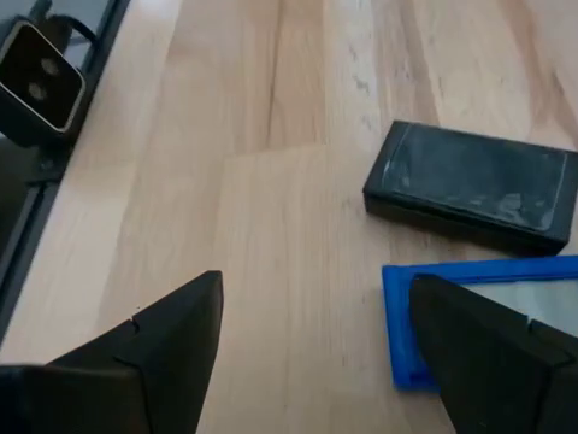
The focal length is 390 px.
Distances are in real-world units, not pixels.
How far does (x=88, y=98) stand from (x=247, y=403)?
0.189 meters

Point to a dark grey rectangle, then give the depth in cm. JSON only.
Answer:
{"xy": [472, 187], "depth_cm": 12.4}

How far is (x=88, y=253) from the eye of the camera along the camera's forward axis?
0.558 ft

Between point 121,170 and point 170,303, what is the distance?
0.426 feet

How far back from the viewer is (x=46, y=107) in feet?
0.619

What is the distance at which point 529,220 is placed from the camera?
116 millimetres

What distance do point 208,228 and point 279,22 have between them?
0.428ft

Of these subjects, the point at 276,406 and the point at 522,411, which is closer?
the point at 522,411

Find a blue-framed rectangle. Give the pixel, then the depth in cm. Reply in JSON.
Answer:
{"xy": [558, 304], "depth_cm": 11.0}

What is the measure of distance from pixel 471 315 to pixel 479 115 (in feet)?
0.353

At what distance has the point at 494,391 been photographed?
71 mm

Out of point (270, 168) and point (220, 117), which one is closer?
point (270, 168)

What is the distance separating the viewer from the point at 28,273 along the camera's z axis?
172 millimetres

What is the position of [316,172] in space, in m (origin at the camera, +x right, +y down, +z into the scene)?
(0.011, -0.018, 0.162)

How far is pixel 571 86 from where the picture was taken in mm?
154

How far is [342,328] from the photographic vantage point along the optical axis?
0.129 meters

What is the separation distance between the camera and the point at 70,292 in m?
0.162

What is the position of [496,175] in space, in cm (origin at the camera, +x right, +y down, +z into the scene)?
(6.5, -1.3, 12.5)

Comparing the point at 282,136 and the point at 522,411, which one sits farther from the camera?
the point at 282,136
